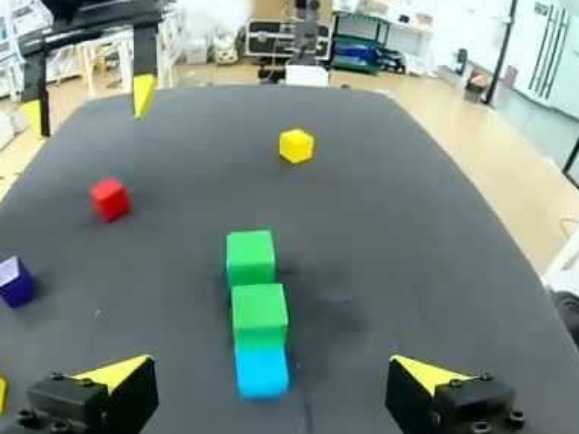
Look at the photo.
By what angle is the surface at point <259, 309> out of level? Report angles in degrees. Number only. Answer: 2
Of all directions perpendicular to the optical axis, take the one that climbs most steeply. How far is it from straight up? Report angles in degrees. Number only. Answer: 41
